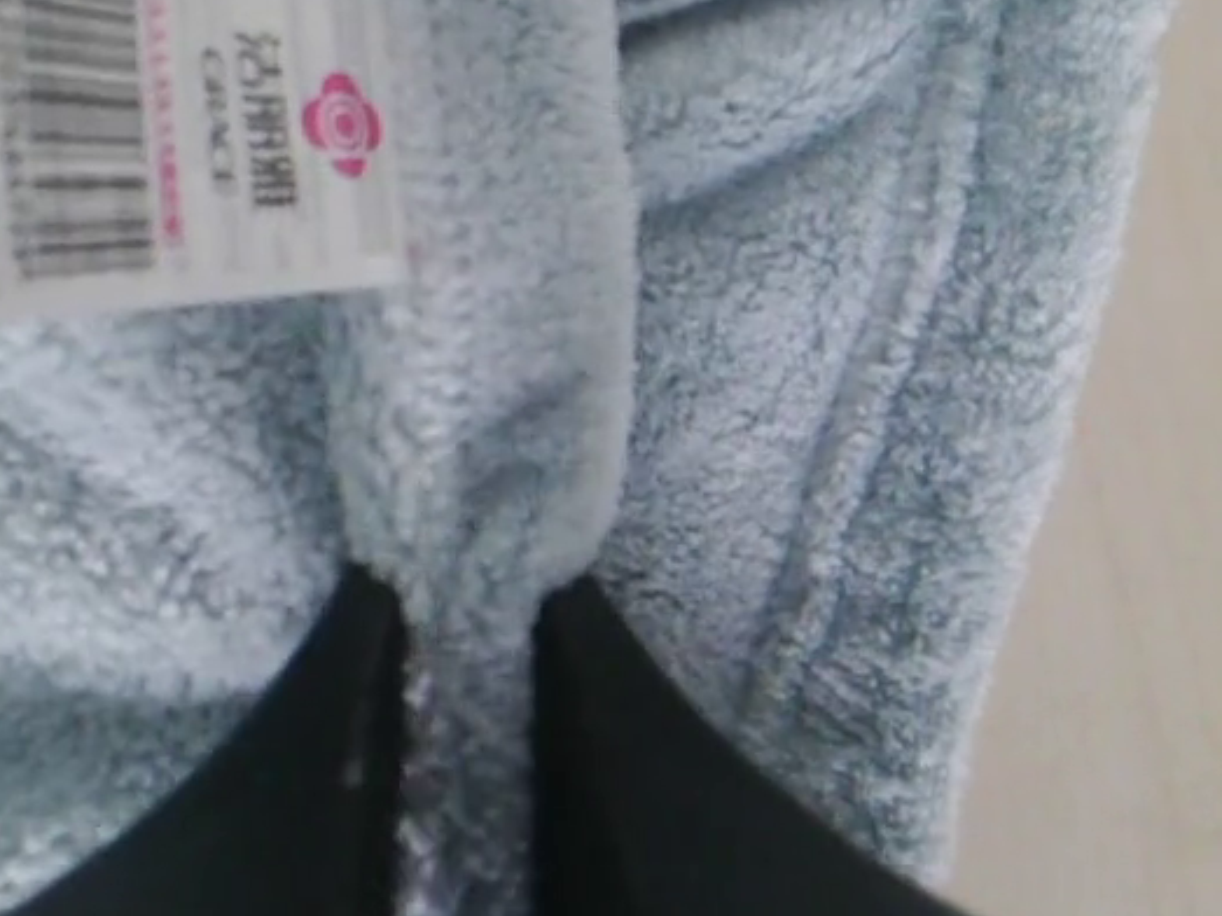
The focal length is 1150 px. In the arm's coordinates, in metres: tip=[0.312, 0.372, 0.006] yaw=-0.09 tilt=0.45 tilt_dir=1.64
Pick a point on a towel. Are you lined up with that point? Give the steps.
Towel: pixel (825, 286)
Going straight down, the gripper lands at: (465, 635)
Gap right in the image ≈ 0.038 m
Gap up in the image ≈ 0.038 m
Image right, in the arm's axes = (cos(yaw), sin(yaw)) = (cos(-0.09), sin(-0.09)) = (0.996, -0.090)
Image up, in the arm's axes = (-sin(yaw), cos(yaw)) = (0.090, 0.996)
Move = gap right · image right + gap up · image up = 0.038 · (0.996, -0.090) + 0.038 · (0.090, 0.996) = (0.041, 0.034) m
Target = tip + move = (0.312, 0.372) + (0.041, 0.034) = (0.353, 0.406) m
Distance to move = √(0.041² + 0.034²) = 0.053 m
Lined up (within 0.02 m)? 0.053 ≥ 0.02, so no
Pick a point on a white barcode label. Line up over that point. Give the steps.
White barcode label: pixel (148, 99)
Going straight down, the gripper lands at: (465, 635)
Gap right in the image ≈ -0.026 m
Gap up in the image ≈ 0.049 m
Image right, in the arm's axes = (cos(yaw), sin(yaw)) = (cos(-0.09), sin(-0.09)) = (0.996, -0.090)
Image up, in the arm's axes = (-sin(yaw), cos(yaw)) = (0.090, 0.996)
Move = gap right · image right + gap up · image up = -0.026 · (0.996, -0.090) + 0.049 · (0.090, 0.996) = (-0.021, 0.051) m
Target = tip + move = (0.312, 0.372) + (-0.021, 0.051) = (0.291, 0.423) m
Distance to move = √((-0.021)² + 0.051²) = 0.055 m
Already lined up (within 0.02 m)? 0.055 ≥ 0.02, so no
